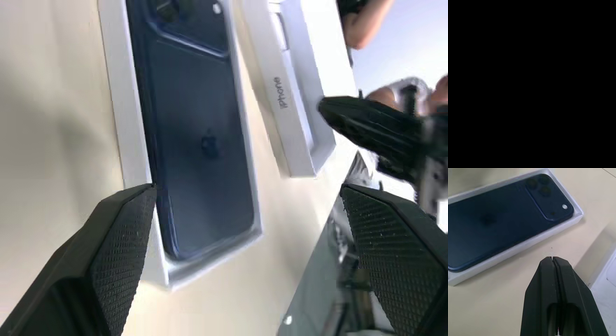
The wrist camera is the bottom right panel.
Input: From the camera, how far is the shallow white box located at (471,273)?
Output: 145 mm.
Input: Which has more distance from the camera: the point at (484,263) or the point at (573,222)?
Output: The point at (573,222).
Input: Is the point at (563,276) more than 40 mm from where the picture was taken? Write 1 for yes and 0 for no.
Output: 1
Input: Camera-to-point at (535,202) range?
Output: 175 mm.
